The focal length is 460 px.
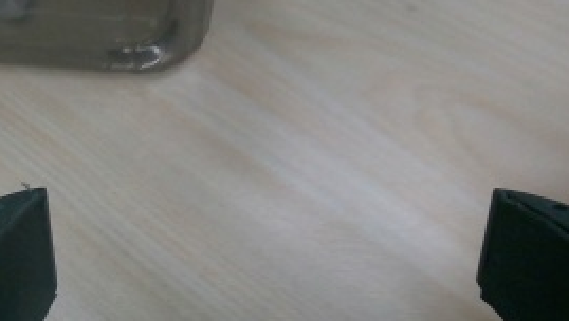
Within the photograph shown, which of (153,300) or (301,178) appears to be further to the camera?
(301,178)

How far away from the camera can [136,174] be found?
15.7cm

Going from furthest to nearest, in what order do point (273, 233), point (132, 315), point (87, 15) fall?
1. point (87, 15)
2. point (273, 233)
3. point (132, 315)

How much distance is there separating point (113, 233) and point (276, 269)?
0.06 metres

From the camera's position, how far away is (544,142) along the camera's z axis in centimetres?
19.2

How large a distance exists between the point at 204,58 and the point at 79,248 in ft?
0.30

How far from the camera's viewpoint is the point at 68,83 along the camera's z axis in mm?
171

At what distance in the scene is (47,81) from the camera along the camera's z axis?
17.1 centimetres

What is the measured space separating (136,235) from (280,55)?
3.77 inches

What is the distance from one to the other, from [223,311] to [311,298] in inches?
1.12

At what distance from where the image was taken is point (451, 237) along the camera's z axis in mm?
165

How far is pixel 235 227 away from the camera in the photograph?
0.15 m

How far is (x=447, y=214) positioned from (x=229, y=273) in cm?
8.0

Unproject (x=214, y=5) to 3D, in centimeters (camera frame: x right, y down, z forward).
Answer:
(-3.2, -6.9, 20.4)

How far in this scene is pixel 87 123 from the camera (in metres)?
0.16

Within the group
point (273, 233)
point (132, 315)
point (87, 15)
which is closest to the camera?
point (132, 315)

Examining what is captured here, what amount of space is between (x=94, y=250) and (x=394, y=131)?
11.8 centimetres

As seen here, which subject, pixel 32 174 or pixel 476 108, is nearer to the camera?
pixel 32 174

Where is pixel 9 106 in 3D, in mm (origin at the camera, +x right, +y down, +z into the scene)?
(-104, -21, 162)

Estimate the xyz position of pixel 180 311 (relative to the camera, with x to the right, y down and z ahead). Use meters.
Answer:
(-0.032, 0.046, 0.136)

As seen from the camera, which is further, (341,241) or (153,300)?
(341,241)

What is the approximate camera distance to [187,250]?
147 millimetres

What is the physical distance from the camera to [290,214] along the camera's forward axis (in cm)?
15.9
